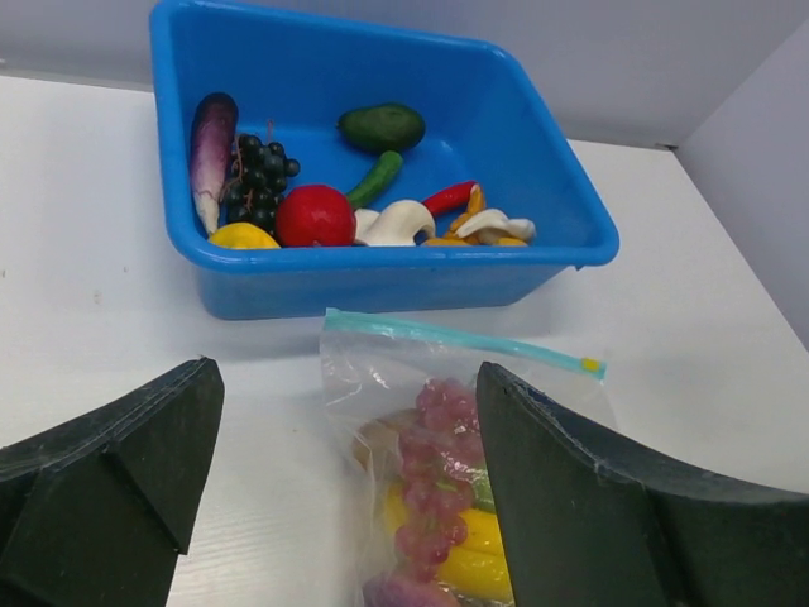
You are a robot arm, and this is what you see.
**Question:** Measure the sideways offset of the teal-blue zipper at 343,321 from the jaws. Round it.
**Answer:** Best guess: 0.01 m to the left.

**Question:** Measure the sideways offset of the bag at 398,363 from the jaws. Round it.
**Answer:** Best guess: 0.03 m to the right.

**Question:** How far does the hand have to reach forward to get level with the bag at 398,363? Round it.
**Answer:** Approximately 0.14 m.

